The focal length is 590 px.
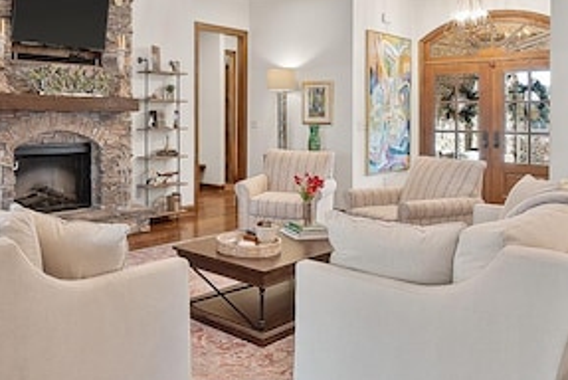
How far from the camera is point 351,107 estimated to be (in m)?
7.25

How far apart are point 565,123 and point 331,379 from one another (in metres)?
4.40

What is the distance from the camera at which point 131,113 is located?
639cm

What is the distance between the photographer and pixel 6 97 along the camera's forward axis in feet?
15.9

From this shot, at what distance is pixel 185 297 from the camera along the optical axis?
7.93 ft

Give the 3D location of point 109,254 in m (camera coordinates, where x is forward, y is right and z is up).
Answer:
(2.22, -0.67, -0.24)

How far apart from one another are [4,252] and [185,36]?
5.71 m

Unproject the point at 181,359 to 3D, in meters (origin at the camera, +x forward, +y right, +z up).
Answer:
(2.47, -0.43, -0.67)

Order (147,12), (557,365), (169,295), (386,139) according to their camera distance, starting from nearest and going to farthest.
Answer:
(557,365) → (169,295) → (147,12) → (386,139)

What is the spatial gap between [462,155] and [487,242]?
21.1ft

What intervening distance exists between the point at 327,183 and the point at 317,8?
2.68 metres

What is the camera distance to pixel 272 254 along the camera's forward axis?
3542 millimetres

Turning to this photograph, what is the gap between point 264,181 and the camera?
589cm

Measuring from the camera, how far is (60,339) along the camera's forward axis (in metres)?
1.97

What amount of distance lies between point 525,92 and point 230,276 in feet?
18.8

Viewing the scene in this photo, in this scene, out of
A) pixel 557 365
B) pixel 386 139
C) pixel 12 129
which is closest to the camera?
pixel 557 365

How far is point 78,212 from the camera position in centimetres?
579

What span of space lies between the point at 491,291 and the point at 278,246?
1787mm

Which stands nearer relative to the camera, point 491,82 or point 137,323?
point 137,323

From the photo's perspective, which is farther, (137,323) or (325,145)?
(325,145)

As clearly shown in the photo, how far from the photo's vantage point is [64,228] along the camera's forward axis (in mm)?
2182

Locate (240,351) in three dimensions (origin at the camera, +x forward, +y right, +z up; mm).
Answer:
(3268, -254, -830)

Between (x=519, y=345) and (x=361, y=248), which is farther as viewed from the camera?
(x=361, y=248)
